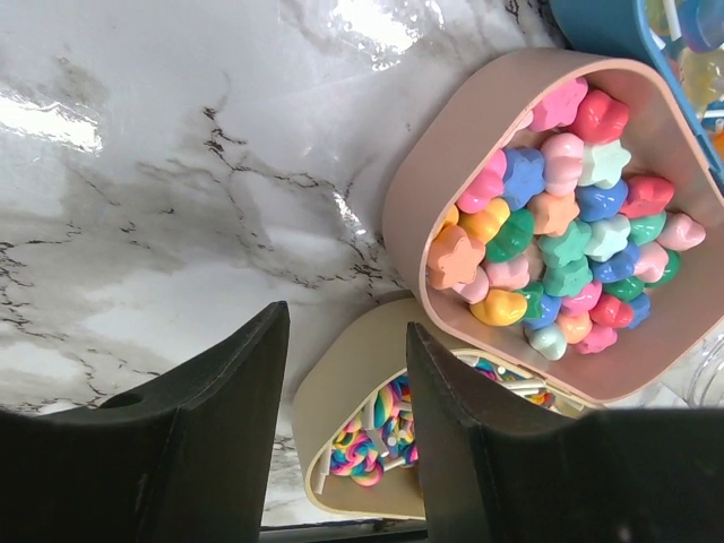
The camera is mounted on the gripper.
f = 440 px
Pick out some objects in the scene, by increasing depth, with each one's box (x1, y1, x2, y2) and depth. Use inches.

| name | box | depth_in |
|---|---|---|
| beige plastic container | [383, 49, 724, 404] | 5.2 |
| colorful heart bead | [529, 77, 588, 132] | 5.9 |
| colorful heart bead | [457, 149, 507, 214] | 6.0 |
| colorful heart bead | [428, 226, 485, 290] | 6.1 |
| colorful heart bead | [569, 89, 629, 145] | 6.1 |
| colorful heart bead | [541, 133, 584, 196] | 6.3 |
| colorful heart bead | [502, 148, 545, 212] | 6.4 |
| colorful heart bead | [459, 198, 510, 243] | 6.4 |
| colorful heart bead | [486, 209, 534, 262] | 6.7 |
| colorful heart bead | [578, 140, 631, 189] | 6.7 |
| colorful heart bead | [528, 192, 579, 236] | 6.9 |
| colorful heart bead | [469, 288, 527, 327] | 7.3 |
| colorful heart bead | [576, 181, 628, 222] | 7.4 |
| colorful heart bead | [537, 219, 592, 268] | 7.5 |
| colorful heart bead | [584, 215, 630, 262] | 7.7 |
| colorful heart bead | [542, 257, 593, 296] | 8.0 |
| colorful heart bead | [656, 213, 706, 251] | 8.3 |
| colorful heart bead | [561, 281, 602, 317] | 8.6 |
| colorful heart bead | [589, 293, 634, 328] | 8.9 |
| colorful heart bead | [575, 322, 618, 354] | 9.5 |

